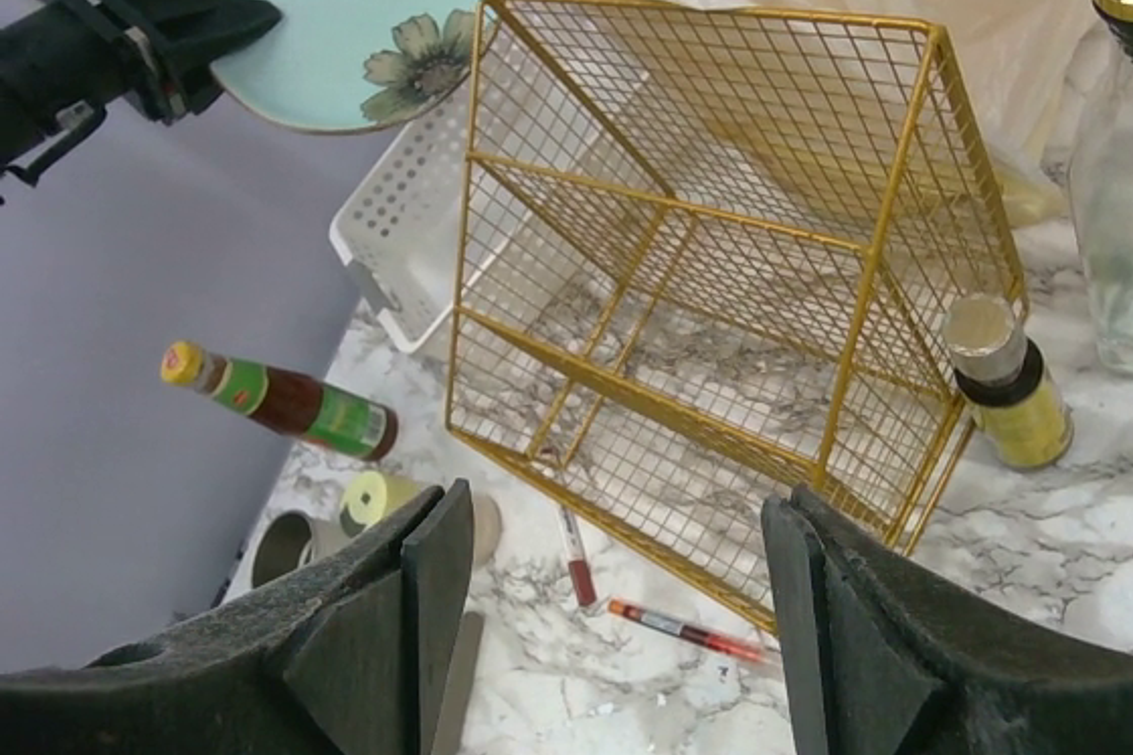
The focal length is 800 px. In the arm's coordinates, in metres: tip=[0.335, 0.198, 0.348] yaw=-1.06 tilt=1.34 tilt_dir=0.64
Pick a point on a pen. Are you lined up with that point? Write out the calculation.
Pen: pixel (709, 638)
Where the gripper would land if lowered vertically: (971, 667)
Gap right in the picture ~ -0.149 m
Gap up in the picture ~ 0.027 m
Picture right, in the arm's axes = (cos(yaw), sin(yaw)) = (cos(-1.06), sin(-1.06)) = (0.489, -0.872)
Picture up, in the arm's axes = (-sin(yaw), cos(yaw)) = (0.872, 0.489)
Move = gap right * picture right + gap up * picture up = -0.149 * (0.489, -0.872) + 0.027 * (0.872, 0.489) = (-0.049, 0.143) m
Target = tip + move = (0.335, 0.198) + (-0.049, 0.143) = (0.286, 0.341) m
Distance to move = sqrt((-0.049)**2 + 0.143**2) = 0.151 m
Lined up (within 0.02 m)? 0.151 >= 0.02, so no
